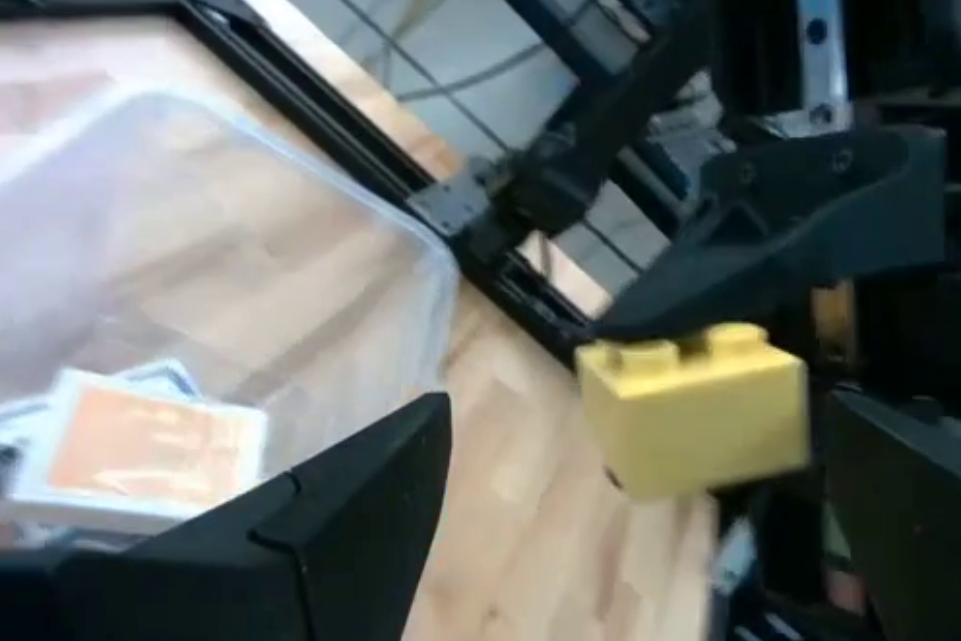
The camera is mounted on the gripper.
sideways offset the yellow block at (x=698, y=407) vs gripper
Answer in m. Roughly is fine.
Right 0.01m.

